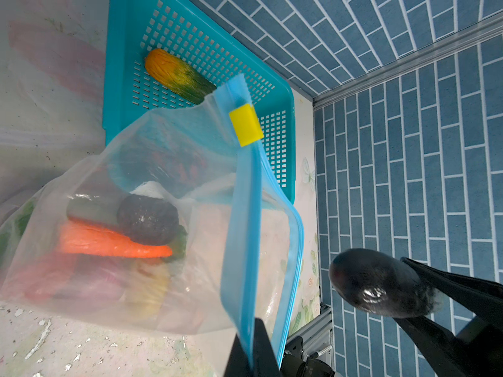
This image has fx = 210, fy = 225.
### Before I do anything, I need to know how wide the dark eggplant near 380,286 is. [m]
I'd say 0.038m.

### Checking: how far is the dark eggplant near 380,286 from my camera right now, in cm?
The camera is 13.1cm from the dark eggplant near 380,286.

